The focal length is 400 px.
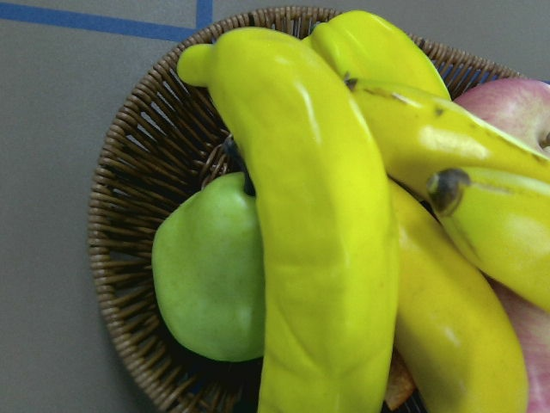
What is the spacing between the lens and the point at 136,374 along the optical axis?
0.534 feet

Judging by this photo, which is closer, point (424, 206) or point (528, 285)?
point (528, 285)

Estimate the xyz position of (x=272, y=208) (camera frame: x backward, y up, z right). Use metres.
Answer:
(-0.113, -0.001, -0.001)

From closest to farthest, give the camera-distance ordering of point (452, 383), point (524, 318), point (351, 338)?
point (351, 338) < point (452, 383) < point (524, 318)

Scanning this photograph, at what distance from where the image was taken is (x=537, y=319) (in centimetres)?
15.9

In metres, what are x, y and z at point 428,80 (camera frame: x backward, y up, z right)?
(-0.187, 0.059, 0.072)

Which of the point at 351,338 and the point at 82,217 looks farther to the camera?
the point at 82,217

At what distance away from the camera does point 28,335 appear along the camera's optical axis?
7.47 inches

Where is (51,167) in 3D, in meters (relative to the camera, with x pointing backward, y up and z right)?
(-0.208, 0.020, -0.117)

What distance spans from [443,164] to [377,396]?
8.3cm

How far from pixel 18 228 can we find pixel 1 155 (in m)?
0.039

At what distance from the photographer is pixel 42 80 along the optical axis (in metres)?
0.215

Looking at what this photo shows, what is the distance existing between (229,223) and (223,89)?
4.3 cm

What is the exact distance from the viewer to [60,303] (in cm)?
19.6

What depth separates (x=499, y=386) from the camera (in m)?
0.135

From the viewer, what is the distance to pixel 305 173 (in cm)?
10.6

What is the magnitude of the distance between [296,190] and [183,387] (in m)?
0.111

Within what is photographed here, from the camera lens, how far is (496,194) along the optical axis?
120 mm

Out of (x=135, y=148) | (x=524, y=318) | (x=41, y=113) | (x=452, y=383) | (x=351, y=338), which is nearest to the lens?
(x=351, y=338)

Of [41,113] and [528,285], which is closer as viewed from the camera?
[528,285]

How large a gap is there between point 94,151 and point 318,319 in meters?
0.164

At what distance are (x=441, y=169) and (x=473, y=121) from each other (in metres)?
0.021

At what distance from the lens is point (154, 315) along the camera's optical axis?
18.0 cm
